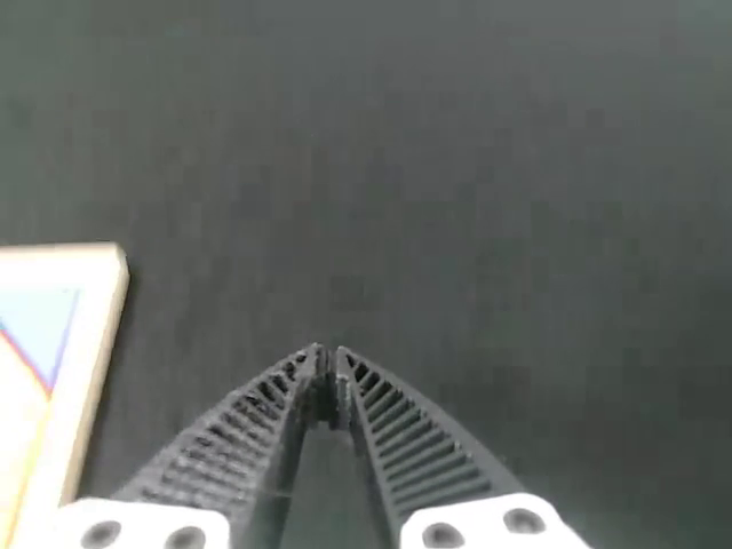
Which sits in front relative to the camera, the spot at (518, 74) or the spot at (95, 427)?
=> The nearer one is the spot at (95, 427).
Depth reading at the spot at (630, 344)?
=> Estimated at 18.0 cm.
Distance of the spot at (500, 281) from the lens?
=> Roughly 19.3 cm.
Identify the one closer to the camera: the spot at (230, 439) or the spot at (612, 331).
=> Looks like the spot at (230, 439).
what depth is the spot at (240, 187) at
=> Somewhere near 21.7 cm.
